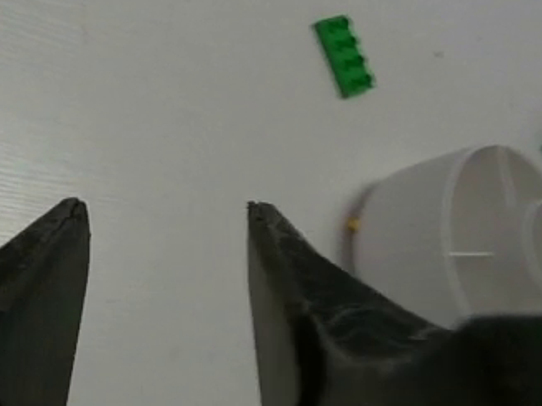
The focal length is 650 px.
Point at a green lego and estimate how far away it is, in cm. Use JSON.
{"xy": [337, 37], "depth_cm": 50.7}
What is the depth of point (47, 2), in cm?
39.0
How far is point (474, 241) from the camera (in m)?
0.416
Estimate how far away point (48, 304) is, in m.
0.102
